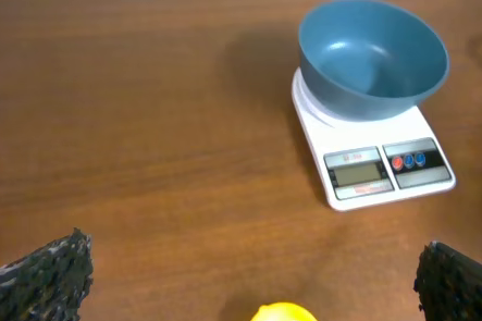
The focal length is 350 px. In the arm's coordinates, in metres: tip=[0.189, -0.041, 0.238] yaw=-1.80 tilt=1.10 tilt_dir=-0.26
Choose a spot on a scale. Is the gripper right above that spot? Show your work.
Scale: pixel (382, 163)
Spot straight below the gripper: below the picture
Gap right in the picture: about 0.154 m
Gap up in the picture: about 0.181 m
Picture right, in the arm's axes = (cos(yaw), sin(yaw)) = (cos(-1.80), sin(-1.80)) = (-0.227, -0.974)
Picture up, in the arm's axes = (-sin(yaw), cos(yaw)) = (0.974, -0.227)
Move = gap right * picture right + gap up * picture up = 0.154 * (-0.227, -0.974) + 0.181 * (0.974, -0.227) = (0.141, -0.191) m
Goal = tip + move = (0.189, -0.041) + (0.141, -0.191) = (0.330, -0.232) m
Length of the move = sqrt(0.141^2 + (-0.191)^2) = 0.237 m
Lined up (within 0.02 m)? 0.237 >= 0.02, so no
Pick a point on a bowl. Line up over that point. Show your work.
Bowl: pixel (374, 56)
Spot straight below the gripper: below the picture
Gap right in the picture: about 0.164 m
Gap up in the picture: about 0.329 m
Picture right, in the arm's axes = (cos(yaw), sin(yaw)) = (cos(-1.80), sin(-1.80)) = (-0.227, -0.974)
Picture up, in the arm's axes = (-sin(yaw), cos(yaw)) = (0.974, -0.227)
Move = gap right * picture right + gap up * picture up = 0.164 * (-0.227, -0.974) + 0.329 * (0.974, -0.227) = (0.283, -0.234) m
Goal = tip + move = (0.189, -0.041) + (0.283, -0.234) = (0.472, -0.275) m
Length of the move = sqrt(0.283^2 + (-0.234)^2) = 0.367 m
Lined up to begin with (within 0.02 m)? 0.367 >= 0.02, so no
